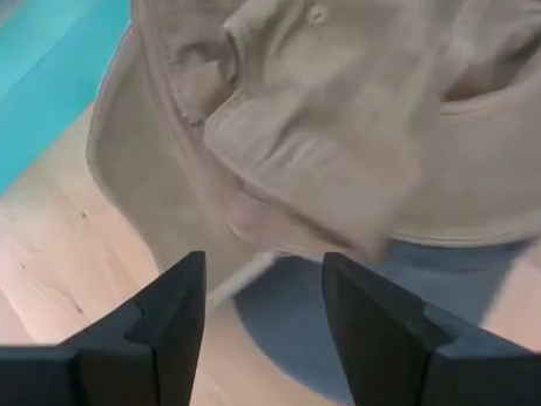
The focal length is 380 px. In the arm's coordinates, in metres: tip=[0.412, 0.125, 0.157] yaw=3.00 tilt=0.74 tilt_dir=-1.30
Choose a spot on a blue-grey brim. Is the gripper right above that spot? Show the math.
Blue-grey brim: pixel (297, 318)
Spot straight below the gripper: (314, 294)
Gap right in the picture ≈ -0.010 m
Gap up in the picture ≈ -0.010 m
Picture right, in the arm's axes = (cos(yaw), sin(yaw)) = (cos(3.00), sin(3.00)) = (-0.990, 0.141)
Picture up, in the arm's axes = (-sin(yaw), cos(yaw)) = (-0.141, -0.990)
Move = gap right · picture right + gap up · picture up = -0.010 · (-0.990, 0.141) + (-0.010) · (-0.141, -0.990) = (0.011, 0.008) m
Target = tip + move = (0.412, 0.125) + (0.011, 0.008) = (0.423, 0.133) m
Distance to move = √(0.011² + 0.008²) = 0.014 m
Lined up (within 0.02 m)? 0.014 < 0.02, so yes
